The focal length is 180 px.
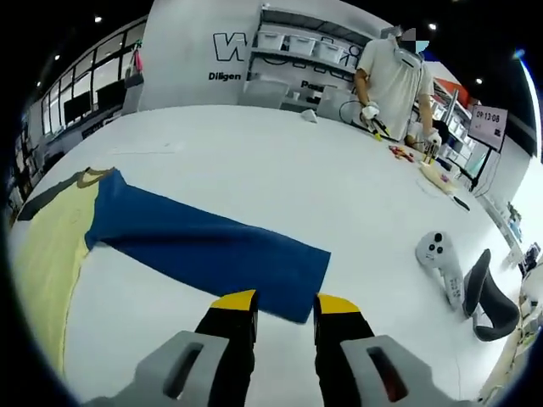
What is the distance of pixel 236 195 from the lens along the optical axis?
0.249 m

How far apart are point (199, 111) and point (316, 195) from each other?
678mm

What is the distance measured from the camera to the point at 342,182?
33.1cm

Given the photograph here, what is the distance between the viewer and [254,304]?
3.58 inches

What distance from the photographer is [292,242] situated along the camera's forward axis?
198 mm

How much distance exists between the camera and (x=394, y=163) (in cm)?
53.2

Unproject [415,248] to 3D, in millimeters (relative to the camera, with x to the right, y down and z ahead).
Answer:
(216, 59, 229)

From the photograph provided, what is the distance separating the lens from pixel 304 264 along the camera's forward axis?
0.180 metres

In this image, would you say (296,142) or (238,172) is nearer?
(238,172)

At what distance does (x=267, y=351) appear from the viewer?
11.3 centimetres

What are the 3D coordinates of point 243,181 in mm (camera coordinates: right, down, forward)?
(-60, -49, 277)

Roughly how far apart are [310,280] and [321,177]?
214mm

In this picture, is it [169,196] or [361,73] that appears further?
[361,73]

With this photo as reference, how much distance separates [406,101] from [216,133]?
1059 mm

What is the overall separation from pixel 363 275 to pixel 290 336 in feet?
0.354

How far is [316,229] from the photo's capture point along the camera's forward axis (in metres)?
0.226

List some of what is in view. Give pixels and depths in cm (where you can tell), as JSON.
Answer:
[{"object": "white handheld controller", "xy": [441, 258]}, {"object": "white table", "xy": [255, 170], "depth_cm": 31.1}]

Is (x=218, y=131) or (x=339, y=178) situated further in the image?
(x=218, y=131)
